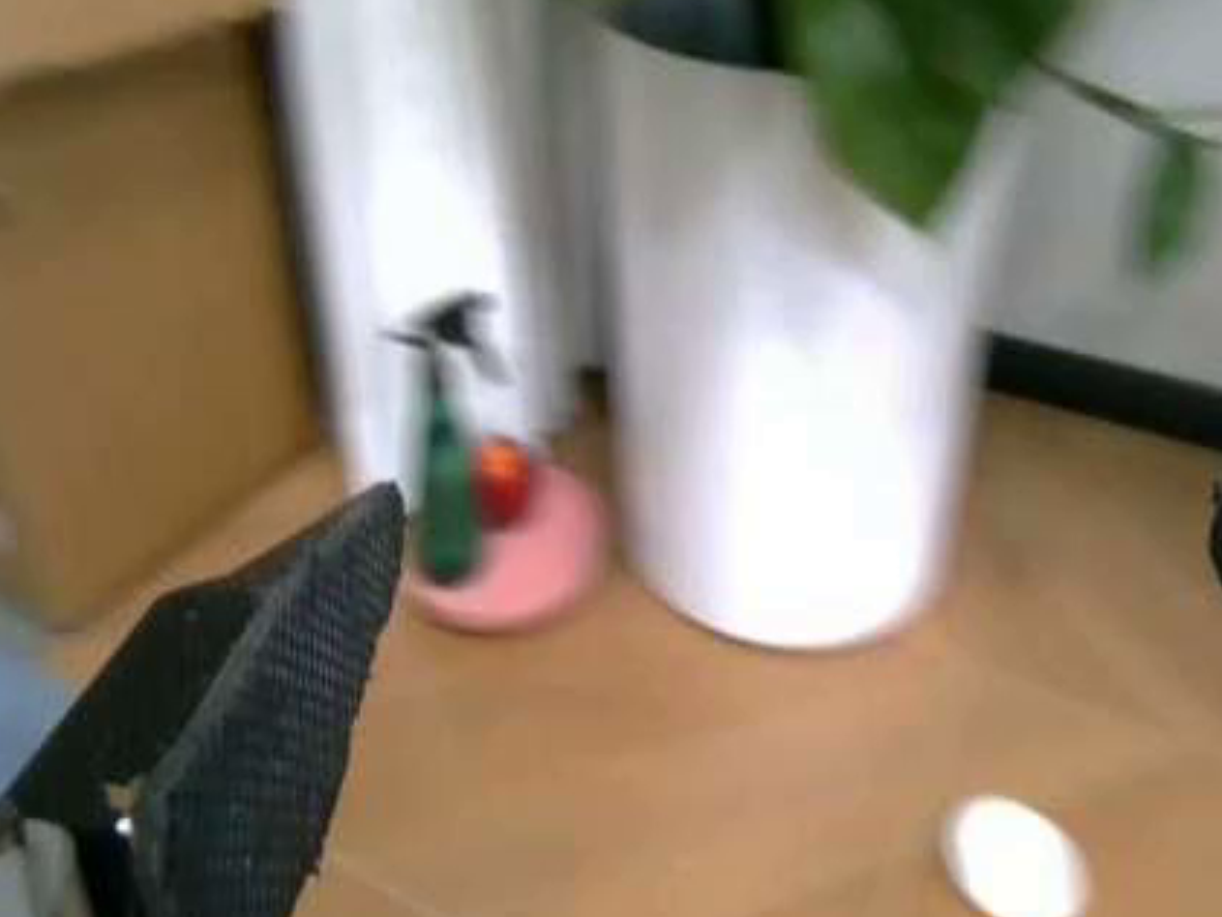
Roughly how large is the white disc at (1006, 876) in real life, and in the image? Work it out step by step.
Actual size: about 8.3 cm
Opposite edges: (982, 912), (1045, 818)
Size in the image = sqrt((1045 - 982)^2 + (912 - 818)^2) = 113 px
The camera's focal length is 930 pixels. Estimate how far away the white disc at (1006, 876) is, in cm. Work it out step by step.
Distance from the camera = focal length * actual size / size in the image = 930 * 8.3 / 113 = 68.3 cm
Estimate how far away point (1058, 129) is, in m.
1.11
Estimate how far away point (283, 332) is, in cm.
105.2
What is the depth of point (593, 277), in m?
1.20
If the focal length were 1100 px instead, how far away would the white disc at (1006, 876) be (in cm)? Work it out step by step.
Distance from the camera = focal length * actual size / size in the image = 1100 * 8.3 / 113 = 80.8 cm
